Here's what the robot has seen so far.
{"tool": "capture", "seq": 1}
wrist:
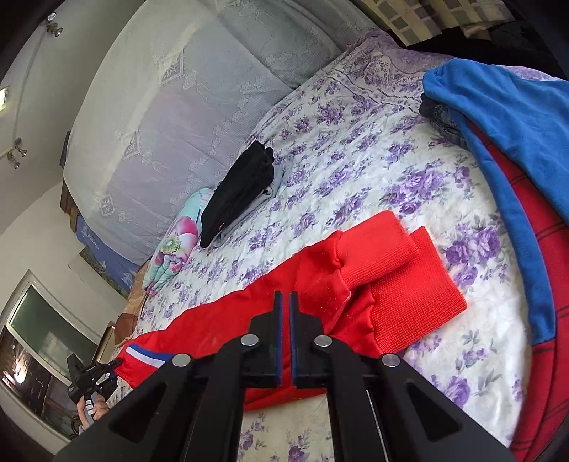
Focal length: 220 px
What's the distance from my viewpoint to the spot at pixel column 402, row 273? 12.1 centimeters
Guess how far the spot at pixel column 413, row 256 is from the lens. 12.0 centimeters
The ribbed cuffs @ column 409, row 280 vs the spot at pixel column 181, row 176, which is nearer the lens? the ribbed cuffs @ column 409, row 280
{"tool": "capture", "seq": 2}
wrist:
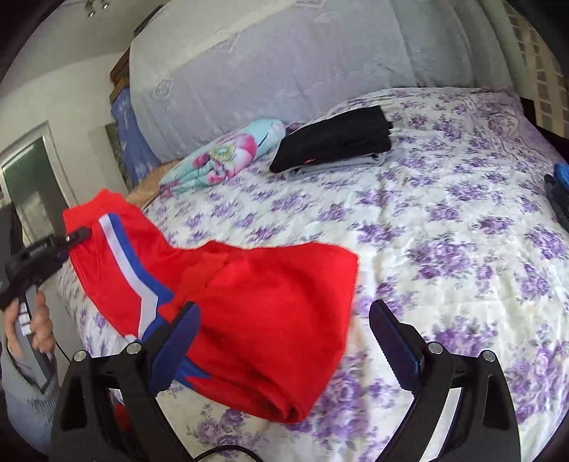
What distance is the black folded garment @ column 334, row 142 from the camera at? 42.1 centimeters
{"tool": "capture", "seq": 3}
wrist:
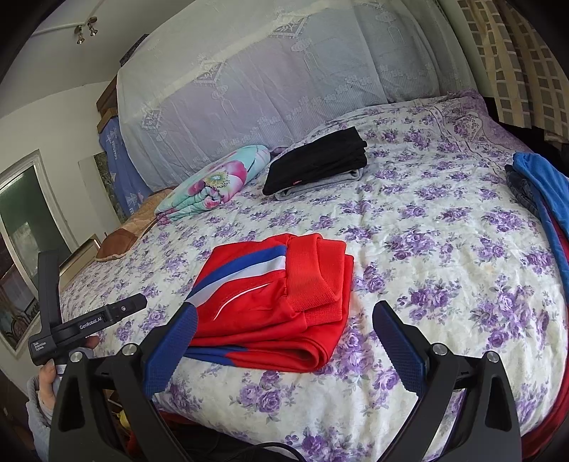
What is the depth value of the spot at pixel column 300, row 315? 18.7 centimeters
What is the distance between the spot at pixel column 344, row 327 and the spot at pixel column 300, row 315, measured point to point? 4.2 centimeters
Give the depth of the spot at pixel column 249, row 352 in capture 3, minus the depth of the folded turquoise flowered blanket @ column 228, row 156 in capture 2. -42.5 centimeters
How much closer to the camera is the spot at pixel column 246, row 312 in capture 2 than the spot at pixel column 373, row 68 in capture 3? 42.8 centimeters
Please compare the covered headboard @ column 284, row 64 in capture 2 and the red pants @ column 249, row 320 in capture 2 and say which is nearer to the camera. the red pants
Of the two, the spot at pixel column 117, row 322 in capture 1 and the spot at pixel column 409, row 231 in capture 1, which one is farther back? the spot at pixel column 117, row 322 in capture 1
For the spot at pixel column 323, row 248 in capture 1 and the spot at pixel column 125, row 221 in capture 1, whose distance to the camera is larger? the spot at pixel column 125, row 221 in capture 1
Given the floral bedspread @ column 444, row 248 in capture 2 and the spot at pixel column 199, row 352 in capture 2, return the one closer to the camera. the spot at pixel column 199, row 352 in capture 2
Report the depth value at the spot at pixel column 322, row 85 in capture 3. 70.8 centimeters
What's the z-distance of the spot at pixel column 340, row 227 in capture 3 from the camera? 34.1 centimeters
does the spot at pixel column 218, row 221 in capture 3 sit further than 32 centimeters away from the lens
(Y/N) Y
